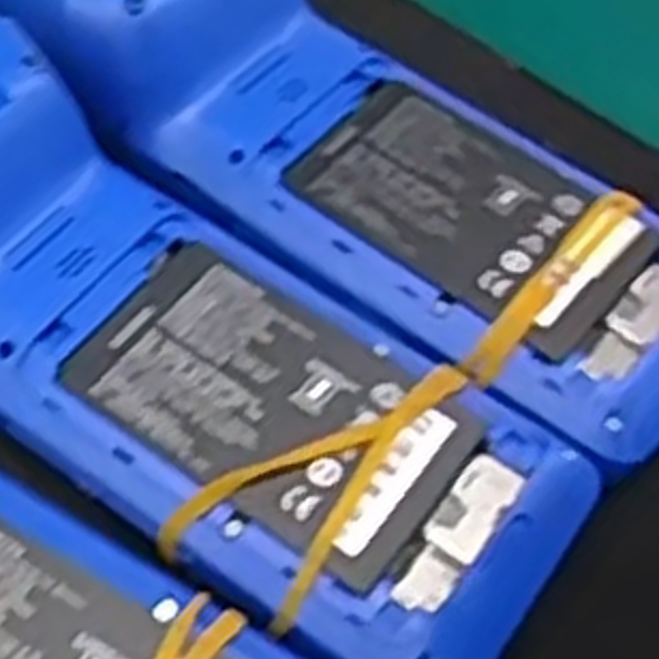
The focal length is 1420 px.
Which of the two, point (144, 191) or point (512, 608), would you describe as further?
point (144, 191)

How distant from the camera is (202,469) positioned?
0.33 m

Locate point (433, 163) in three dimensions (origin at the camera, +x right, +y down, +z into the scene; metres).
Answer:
(0.029, -0.046, 0.399)

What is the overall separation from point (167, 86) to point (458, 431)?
127 mm

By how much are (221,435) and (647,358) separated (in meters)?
0.11

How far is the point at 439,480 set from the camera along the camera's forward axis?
1.119 feet

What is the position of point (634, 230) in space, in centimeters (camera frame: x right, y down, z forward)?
(8.1, -2.7, 39.1)

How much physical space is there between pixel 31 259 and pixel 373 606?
119 millimetres

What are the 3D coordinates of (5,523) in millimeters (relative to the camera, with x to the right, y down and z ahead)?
(-72, 43, 315)

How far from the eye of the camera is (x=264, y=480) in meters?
0.33

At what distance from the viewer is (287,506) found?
329 millimetres

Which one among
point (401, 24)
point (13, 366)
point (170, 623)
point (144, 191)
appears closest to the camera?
point (170, 623)

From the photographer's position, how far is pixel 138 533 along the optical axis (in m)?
0.33

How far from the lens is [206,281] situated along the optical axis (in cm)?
36.2

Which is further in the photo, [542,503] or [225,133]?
[225,133]

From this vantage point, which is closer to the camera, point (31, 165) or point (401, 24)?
point (31, 165)

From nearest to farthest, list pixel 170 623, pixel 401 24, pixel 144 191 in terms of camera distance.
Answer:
pixel 170 623 < pixel 144 191 < pixel 401 24

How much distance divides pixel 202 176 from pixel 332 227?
0.04 metres

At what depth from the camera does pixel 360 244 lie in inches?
14.92

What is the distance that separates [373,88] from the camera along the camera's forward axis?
417 millimetres

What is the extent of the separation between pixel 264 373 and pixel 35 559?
0.239 ft

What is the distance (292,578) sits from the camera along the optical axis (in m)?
0.32

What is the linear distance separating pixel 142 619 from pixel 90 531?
0.03 m
